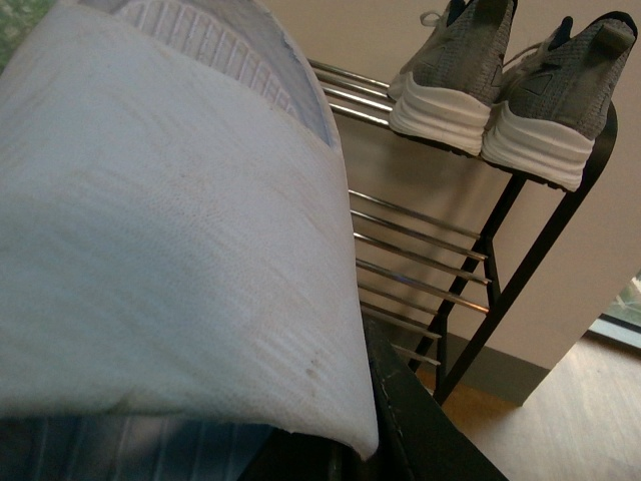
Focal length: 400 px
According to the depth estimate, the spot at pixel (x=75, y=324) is 57 millimeters from the camera.
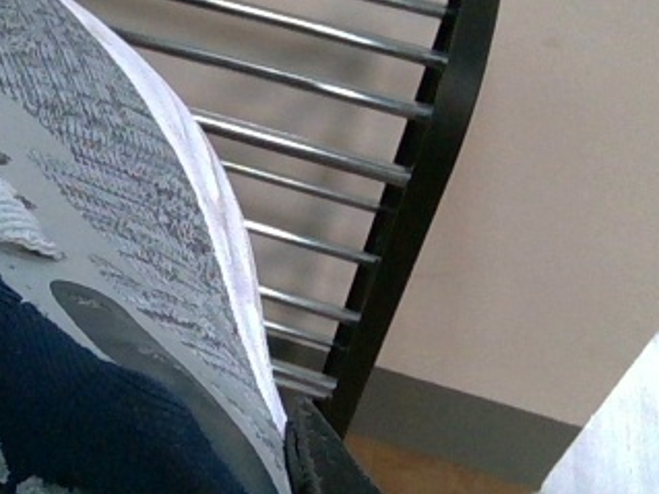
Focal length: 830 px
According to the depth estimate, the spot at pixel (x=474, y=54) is 367 millimeters from the camera.
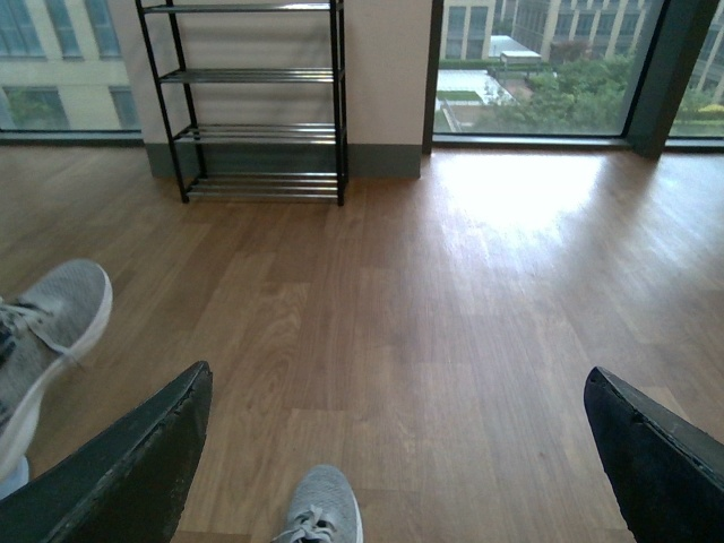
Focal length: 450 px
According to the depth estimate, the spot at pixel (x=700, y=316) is 913 millimeters from the camera.
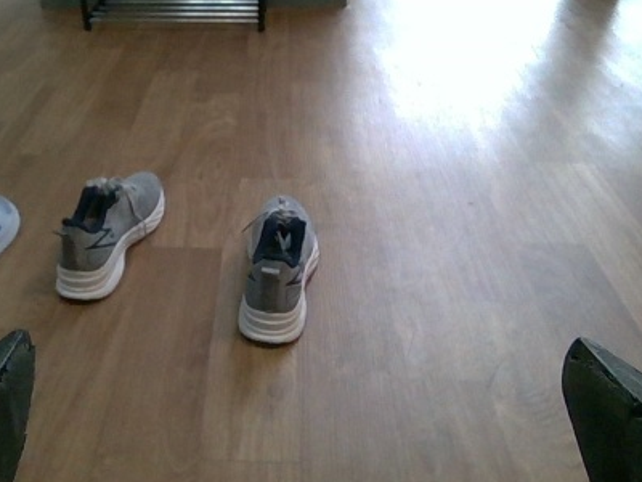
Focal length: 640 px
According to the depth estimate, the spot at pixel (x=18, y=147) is 1134 millimeters from the camera.
